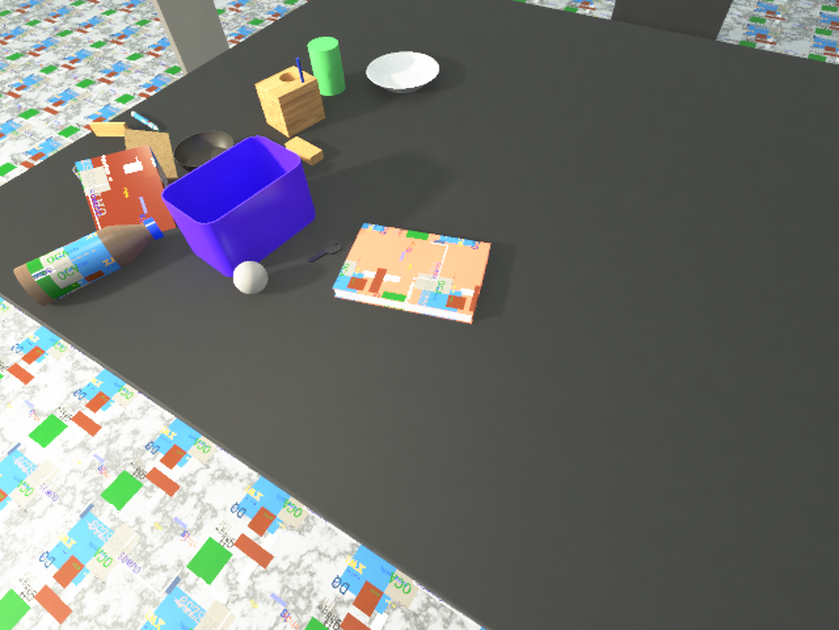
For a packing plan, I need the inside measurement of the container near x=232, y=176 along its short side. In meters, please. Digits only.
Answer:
0.104
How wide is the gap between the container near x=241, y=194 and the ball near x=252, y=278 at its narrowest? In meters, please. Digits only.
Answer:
0.014
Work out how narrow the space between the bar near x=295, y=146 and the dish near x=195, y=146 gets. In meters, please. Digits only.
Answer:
0.081
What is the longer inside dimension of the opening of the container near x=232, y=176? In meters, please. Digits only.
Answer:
0.164
